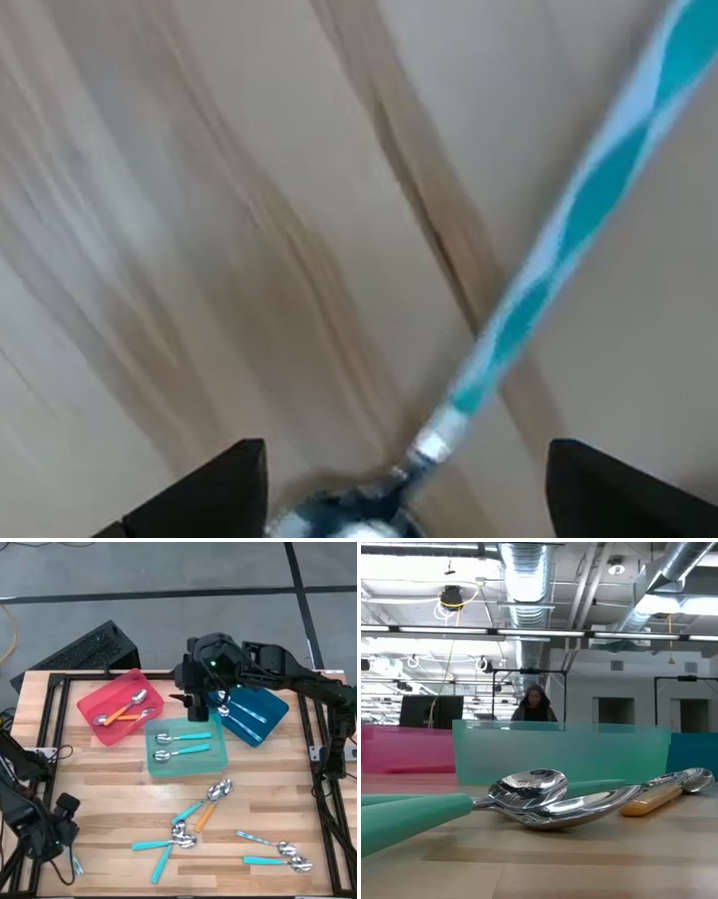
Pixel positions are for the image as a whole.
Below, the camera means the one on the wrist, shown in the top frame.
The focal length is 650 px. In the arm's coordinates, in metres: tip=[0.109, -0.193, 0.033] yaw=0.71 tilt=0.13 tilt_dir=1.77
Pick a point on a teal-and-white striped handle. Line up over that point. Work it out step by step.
Teal-and-white striped handle: pixel (580, 211)
Spot straight below the gripper: (381, 396)
Gap right in the image: about 0.043 m
Gap up in the image: about 0.042 m
Image right, in the arm's axes = (cos(yaw), sin(yaw)) = (cos(0.71), sin(0.71)) = (0.758, 0.652)
Image up, in the arm's axes = (-sin(yaw), cos(yaw)) = (-0.652, 0.758)
Move = gap right * image right + gap up * image up = 0.043 * (0.758, 0.652) + 0.042 * (-0.652, 0.758) = (0.005, 0.060) m
New position = tip + move = (0.109, -0.193) + (0.005, 0.060) = (0.114, -0.133) m
Distance to move = sqrt(0.005^2 + 0.060^2) = 0.060 m
Lined up already (within 0.02 m)? 0.060 >= 0.02, so no
